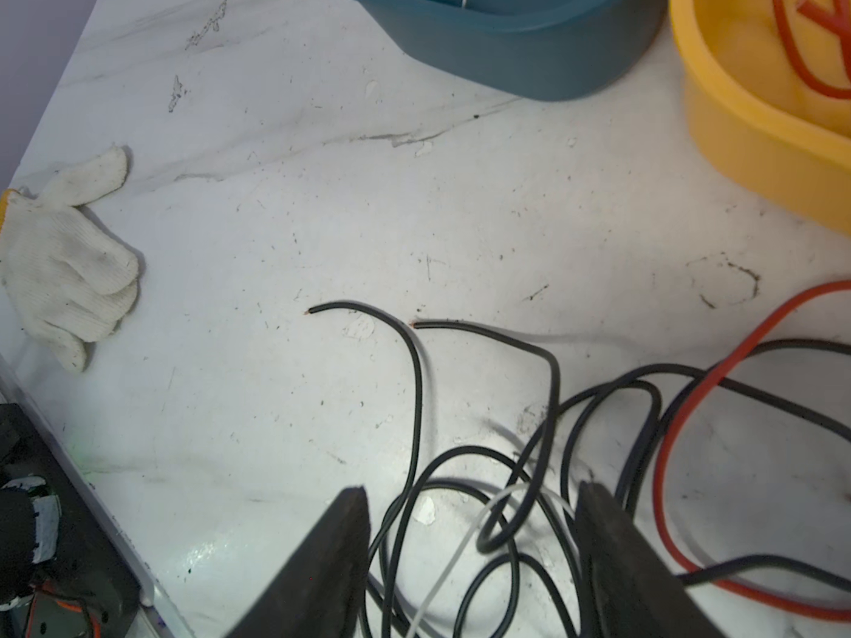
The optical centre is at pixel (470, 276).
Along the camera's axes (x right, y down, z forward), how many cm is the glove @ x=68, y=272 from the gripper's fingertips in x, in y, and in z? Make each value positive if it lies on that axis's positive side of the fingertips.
(-28.1, -5.0, 19.4)

